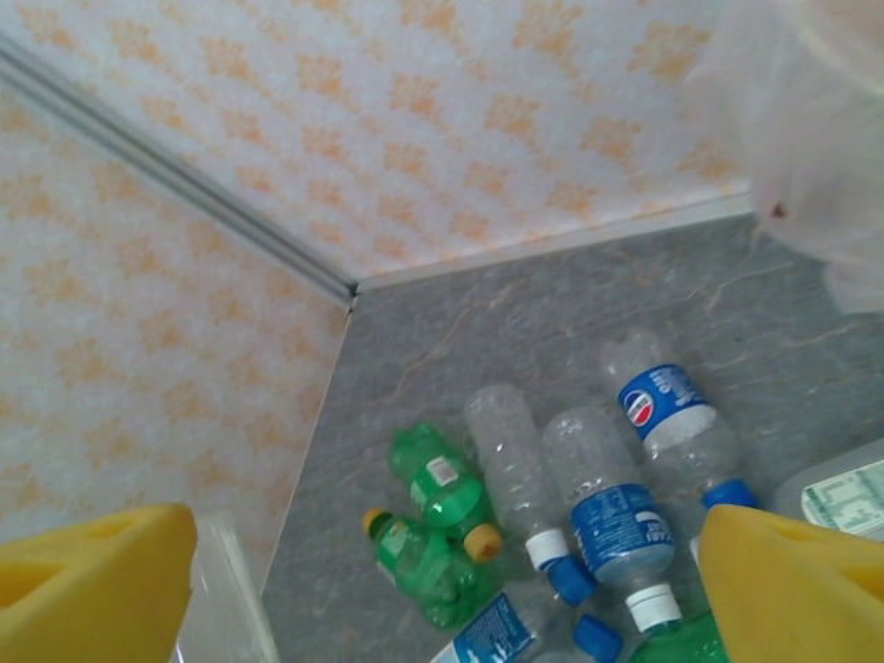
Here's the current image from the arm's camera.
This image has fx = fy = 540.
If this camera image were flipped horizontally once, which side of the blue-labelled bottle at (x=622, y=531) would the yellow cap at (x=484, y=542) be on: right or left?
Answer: right
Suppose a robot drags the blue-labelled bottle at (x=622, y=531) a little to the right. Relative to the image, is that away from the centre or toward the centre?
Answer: away from the centre
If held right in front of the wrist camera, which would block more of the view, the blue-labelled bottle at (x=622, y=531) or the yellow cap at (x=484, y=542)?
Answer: the blue-labelled bottle
